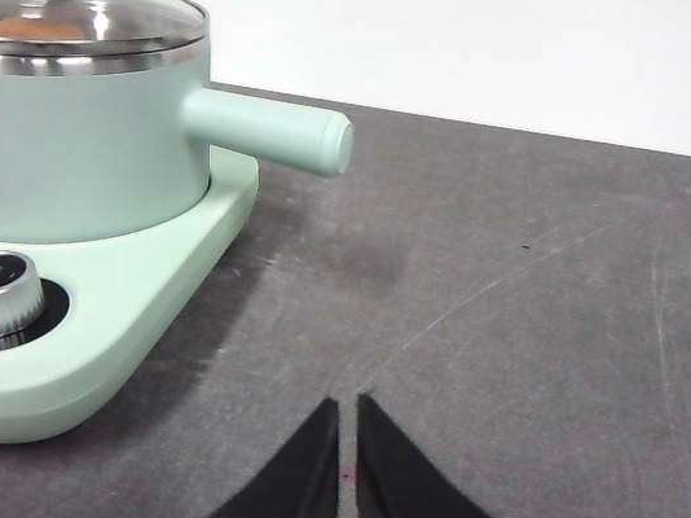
Query: How far do you reckon the steamer at (57, 143) is from point (672, 97)?
Result: 25.3 in
Query: Quick check: how far is point (65, 12) from point (246, 390)?
Result: 7.6 in
Query: Now find how far point (176, 106) is from point (76, 477).
Result: 6.8 in
Query: Give the 3D distance separating point (660, 422) and point (205, 491).
Result: 9.0 in
